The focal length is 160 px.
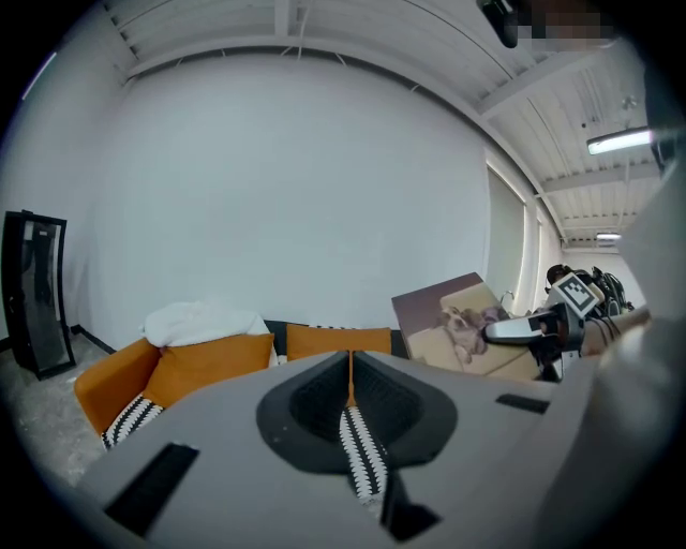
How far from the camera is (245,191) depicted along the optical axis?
730mm

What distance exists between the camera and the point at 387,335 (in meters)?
0.81

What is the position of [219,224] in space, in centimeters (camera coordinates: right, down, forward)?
(-65.9, -25.9, 70.5)

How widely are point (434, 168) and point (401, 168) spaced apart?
32.1cm

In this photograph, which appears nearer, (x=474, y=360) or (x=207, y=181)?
(x=474, y=360)

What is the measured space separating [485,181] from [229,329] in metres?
2.27

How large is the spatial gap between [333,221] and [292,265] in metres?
0.33

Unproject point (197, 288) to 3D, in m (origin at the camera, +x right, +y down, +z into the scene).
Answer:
(-0.788, 0.081, 0.690)

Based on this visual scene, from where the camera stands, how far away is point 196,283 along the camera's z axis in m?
0.69

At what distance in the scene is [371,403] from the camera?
8.6cm

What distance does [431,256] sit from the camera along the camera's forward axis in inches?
40.25

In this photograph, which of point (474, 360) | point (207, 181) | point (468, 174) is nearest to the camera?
point (474, 360)

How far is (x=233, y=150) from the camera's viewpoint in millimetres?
684

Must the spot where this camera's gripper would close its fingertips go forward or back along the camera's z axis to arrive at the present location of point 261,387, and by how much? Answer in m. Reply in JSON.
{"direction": "back", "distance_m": 0.051}

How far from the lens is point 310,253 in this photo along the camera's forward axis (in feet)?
2.73

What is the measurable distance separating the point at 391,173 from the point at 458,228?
2.186 ft

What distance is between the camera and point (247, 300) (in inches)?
30.01

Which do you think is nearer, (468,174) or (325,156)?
(325,156)

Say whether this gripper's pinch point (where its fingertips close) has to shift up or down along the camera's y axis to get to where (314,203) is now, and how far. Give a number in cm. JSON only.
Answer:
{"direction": "up", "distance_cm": 43.5}

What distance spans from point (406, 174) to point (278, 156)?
81.3 centimetres

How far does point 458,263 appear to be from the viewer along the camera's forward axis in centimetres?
109.3

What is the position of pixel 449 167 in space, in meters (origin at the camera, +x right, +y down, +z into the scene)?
(0.850, -0.864, 1.041)

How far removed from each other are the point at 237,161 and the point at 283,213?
1.419 ft

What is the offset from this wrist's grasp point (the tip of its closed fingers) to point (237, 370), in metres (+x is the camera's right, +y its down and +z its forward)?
(-0.411, 0.310, 0.379)

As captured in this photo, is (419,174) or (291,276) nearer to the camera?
(291,276)

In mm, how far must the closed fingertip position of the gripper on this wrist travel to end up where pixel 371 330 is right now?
742

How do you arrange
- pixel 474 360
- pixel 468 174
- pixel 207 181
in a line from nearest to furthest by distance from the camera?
pixel 474 360
pixel 207 181
pixel 468 174
